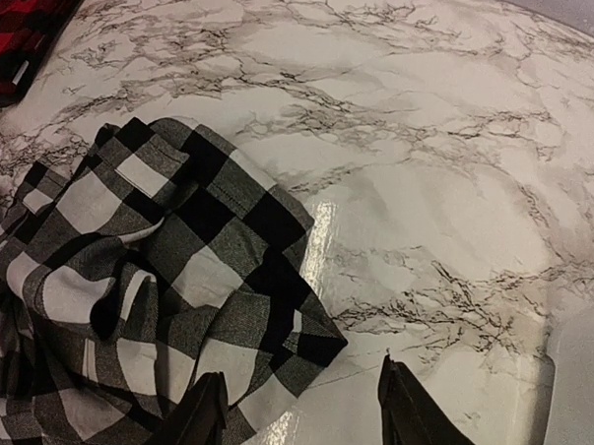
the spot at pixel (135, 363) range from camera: 0.183 m
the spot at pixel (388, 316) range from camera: 0.215 m
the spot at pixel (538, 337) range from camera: 0.200 m
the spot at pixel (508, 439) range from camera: 0.180 m
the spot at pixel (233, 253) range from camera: 0.220 m
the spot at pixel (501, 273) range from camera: 0.217 m
